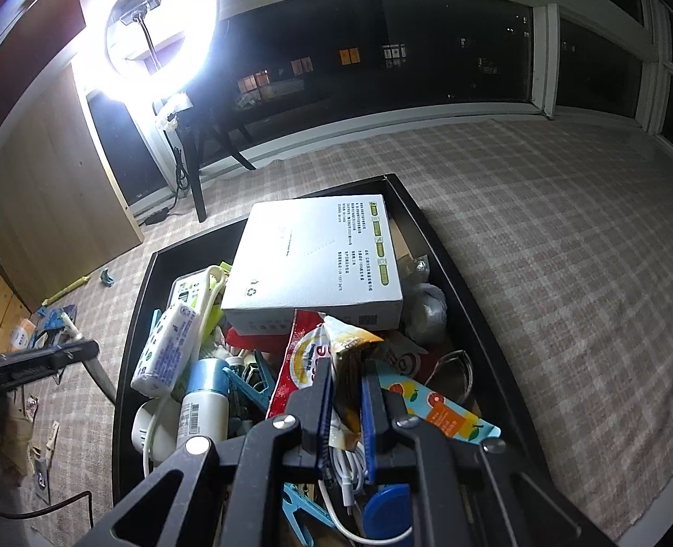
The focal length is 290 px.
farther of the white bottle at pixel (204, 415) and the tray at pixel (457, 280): tray
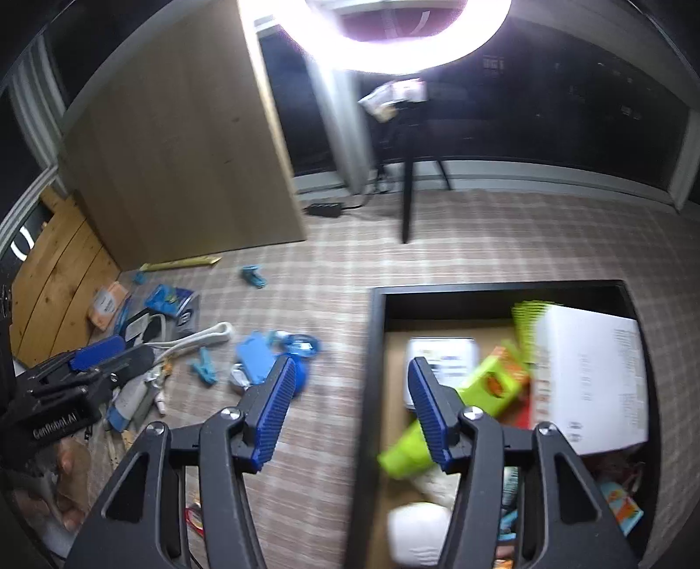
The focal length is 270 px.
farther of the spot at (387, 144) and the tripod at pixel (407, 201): spot at (387, 144)
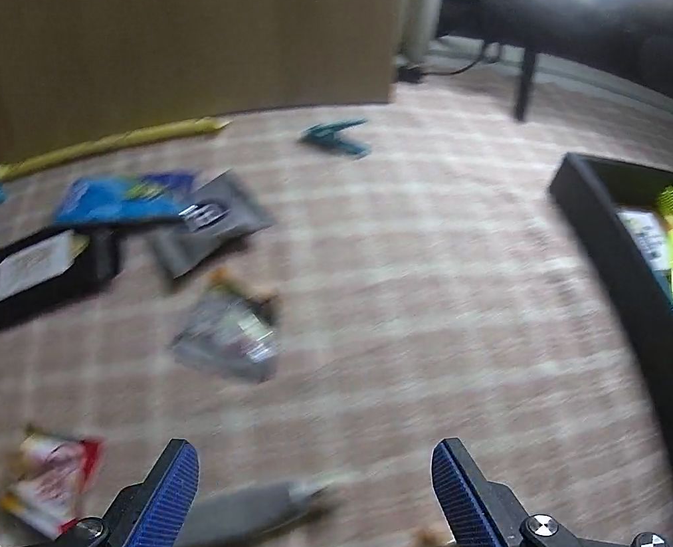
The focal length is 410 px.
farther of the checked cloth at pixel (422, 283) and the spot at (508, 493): checked cloth at pixel (422, 283)
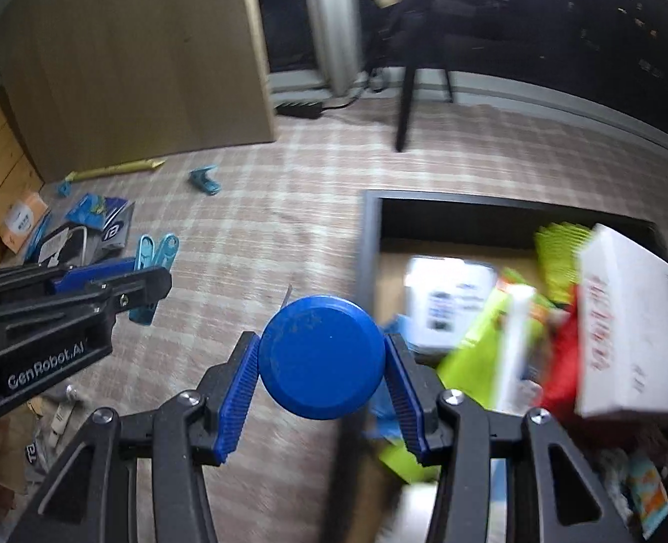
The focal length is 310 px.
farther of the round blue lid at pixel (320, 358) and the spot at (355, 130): spot at (355, 130)
